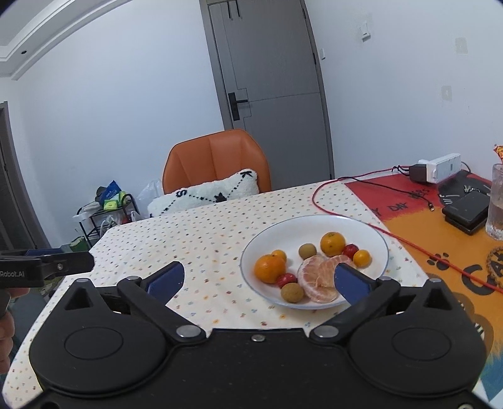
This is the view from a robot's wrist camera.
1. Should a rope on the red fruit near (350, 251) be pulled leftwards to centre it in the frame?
Yes.
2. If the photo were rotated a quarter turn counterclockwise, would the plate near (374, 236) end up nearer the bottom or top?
Top.
